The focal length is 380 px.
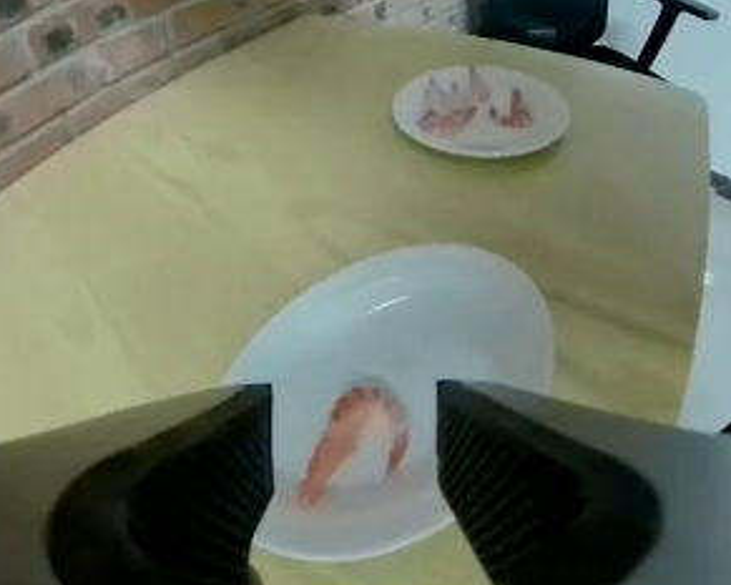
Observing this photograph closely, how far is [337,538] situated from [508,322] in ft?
0.406

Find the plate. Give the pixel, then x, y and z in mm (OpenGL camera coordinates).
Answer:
(415, 300), at (27, -4, -206)

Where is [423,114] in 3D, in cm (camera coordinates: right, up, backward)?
(5.1, 15.2, -29.9)

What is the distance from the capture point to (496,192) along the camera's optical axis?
0.250m

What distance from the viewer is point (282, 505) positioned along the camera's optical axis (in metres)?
0.155

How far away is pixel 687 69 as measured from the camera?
0.908 meters

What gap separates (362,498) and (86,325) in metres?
0.205

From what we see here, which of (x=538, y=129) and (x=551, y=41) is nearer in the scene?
(x=538, y=129)

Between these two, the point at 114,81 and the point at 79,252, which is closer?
the point at 79,252

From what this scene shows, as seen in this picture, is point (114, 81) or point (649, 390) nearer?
point (649, 390)

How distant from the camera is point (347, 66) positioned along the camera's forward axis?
387 mm

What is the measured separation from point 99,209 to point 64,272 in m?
0.070

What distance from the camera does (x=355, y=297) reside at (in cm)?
20.7

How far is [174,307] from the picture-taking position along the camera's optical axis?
0.746 feet

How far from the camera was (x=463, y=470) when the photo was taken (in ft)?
0.310

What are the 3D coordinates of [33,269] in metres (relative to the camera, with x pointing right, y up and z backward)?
(-0.277, 0.004, -0.260)

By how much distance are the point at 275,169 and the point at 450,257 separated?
0.169 m

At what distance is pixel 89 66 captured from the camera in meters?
0.341
